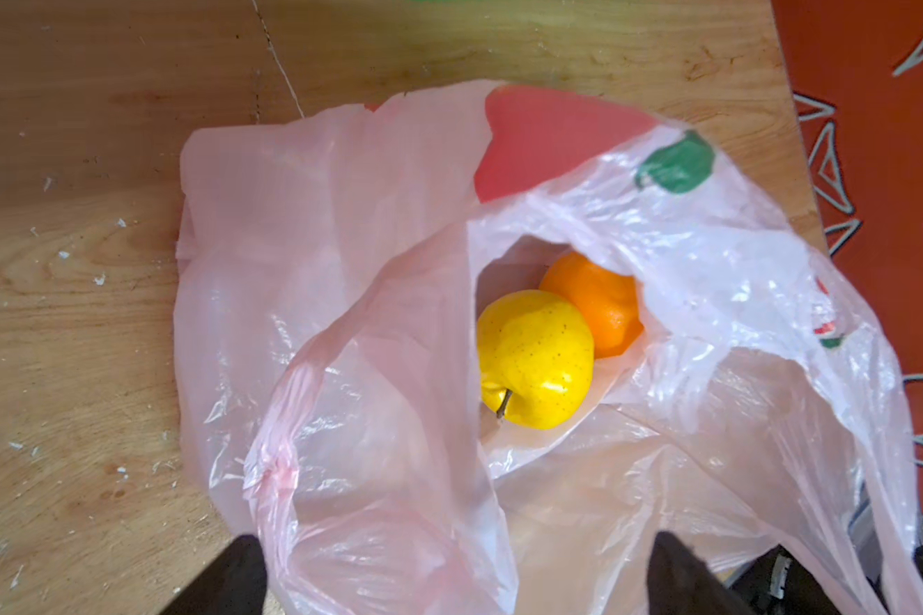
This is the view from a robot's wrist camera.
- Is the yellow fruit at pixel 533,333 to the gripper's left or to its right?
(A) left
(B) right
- (B) right
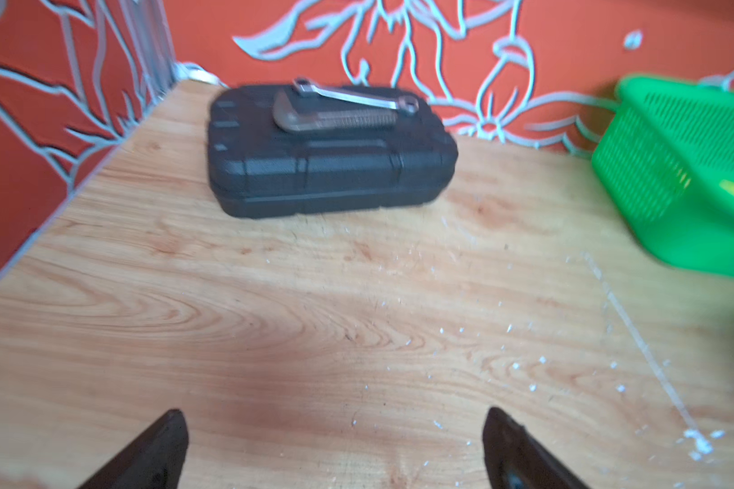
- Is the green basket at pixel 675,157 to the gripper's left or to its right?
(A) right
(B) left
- (A) right
